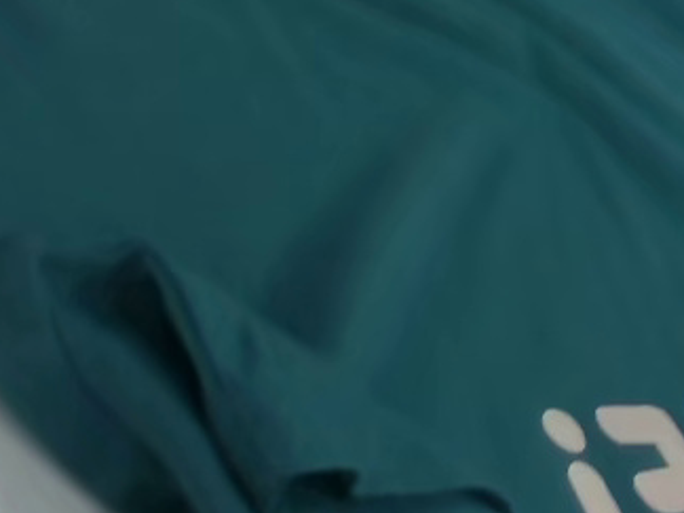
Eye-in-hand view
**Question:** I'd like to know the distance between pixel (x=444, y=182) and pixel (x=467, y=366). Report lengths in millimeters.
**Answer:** 76

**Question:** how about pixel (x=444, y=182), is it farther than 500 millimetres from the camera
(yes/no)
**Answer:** no

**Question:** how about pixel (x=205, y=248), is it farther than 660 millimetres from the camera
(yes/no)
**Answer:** no

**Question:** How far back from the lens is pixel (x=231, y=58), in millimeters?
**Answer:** 384

